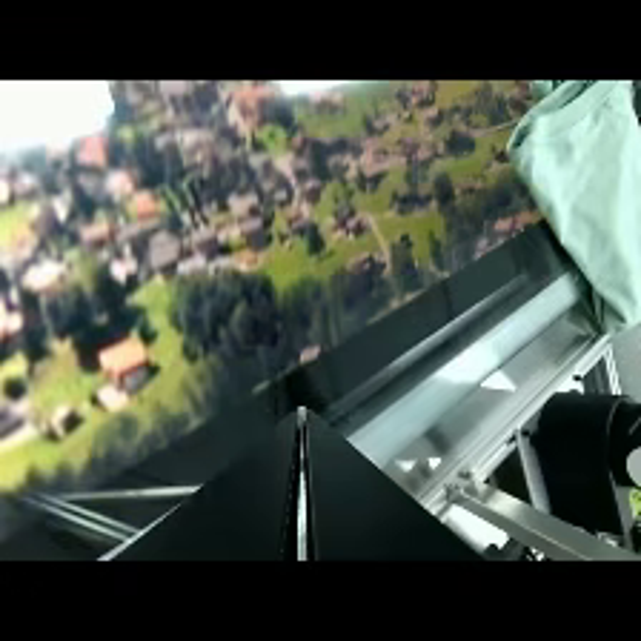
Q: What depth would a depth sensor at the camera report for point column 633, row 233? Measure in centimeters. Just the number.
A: 84.7
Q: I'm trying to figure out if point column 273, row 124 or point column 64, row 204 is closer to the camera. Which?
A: point column 64, row 204
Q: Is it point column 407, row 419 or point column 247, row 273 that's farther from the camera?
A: point column 407, row 419
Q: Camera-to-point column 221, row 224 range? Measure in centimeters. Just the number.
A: 47.2
